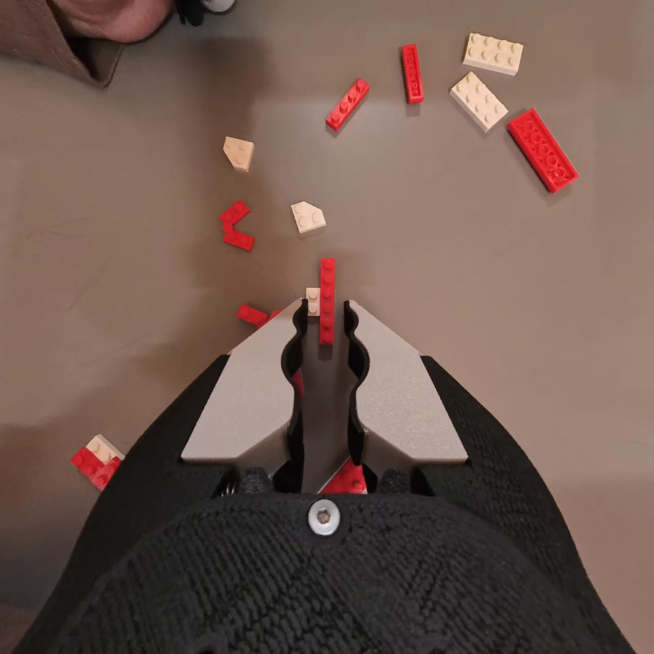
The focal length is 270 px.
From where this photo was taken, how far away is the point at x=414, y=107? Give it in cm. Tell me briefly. Seen from the camera, the point at x=414, y=107 lies at a depth of 16.3 centimetres.
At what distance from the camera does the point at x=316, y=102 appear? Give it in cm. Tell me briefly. Looking through the camera, the point at x=316, y=102 is about 16.3 centimetres away.
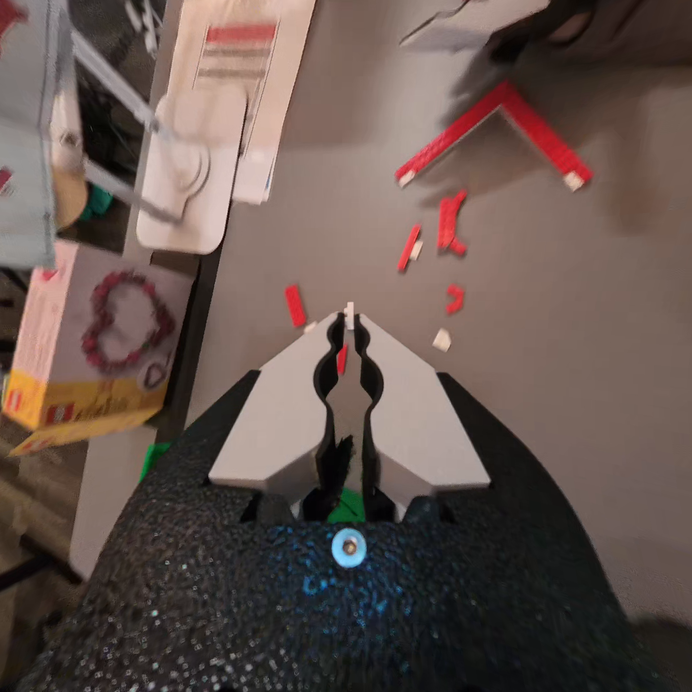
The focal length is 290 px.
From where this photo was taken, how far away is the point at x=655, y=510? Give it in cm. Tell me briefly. Seen from the camera, the point at x=655, y=510 lies at a depth of 24.2 centimetres.
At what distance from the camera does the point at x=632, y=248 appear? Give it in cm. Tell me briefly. Looking through the camera, the point at x=632, y=248 is about 25.2 centimetres away.
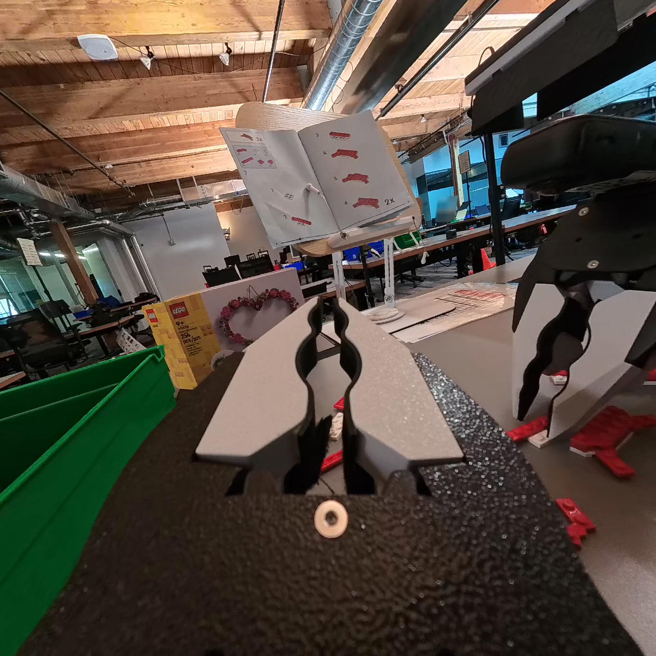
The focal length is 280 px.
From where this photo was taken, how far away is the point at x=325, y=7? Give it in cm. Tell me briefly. Seen from the camera, the point at x=325, y=7 lies at a depth of 284.6 centimetres.
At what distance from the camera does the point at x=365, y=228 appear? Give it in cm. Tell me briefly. Looking through the camera, the point at x=365, y=228 is about 43.3 centimetres away.
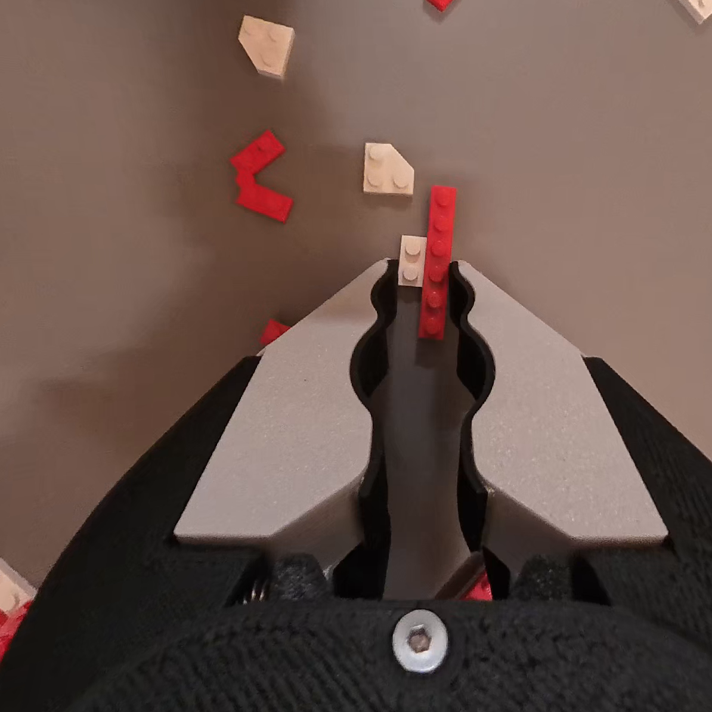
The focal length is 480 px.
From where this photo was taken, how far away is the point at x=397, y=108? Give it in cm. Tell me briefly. Seen from the camera, the point at x=397, y=108 lies at a depth of 15.0 centimetres.
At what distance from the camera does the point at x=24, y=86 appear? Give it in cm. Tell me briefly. Looking through the camera, the point at x=24, y=86 is about 16.1 centimetres away.
